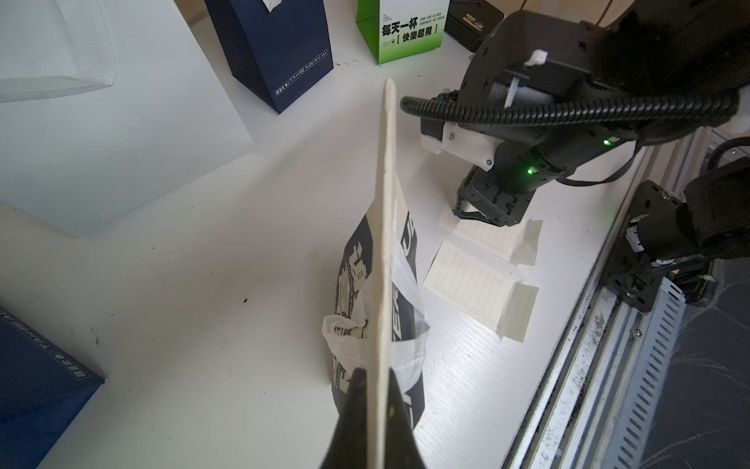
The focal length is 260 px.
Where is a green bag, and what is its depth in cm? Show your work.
Position in the image: (402, 26)
Opposite edges: (361, 31), (443, 31)
Size in the image = 443 − 361 = 82 px
Physical size ≈ 13.5 cm
Distance from the camera = focal length × physical size ÷ size in the image = 260 × 13.5 ÷ 82 = 42.8 cm
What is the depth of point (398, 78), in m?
0.432
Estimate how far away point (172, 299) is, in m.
0.301
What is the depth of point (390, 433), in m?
0.064
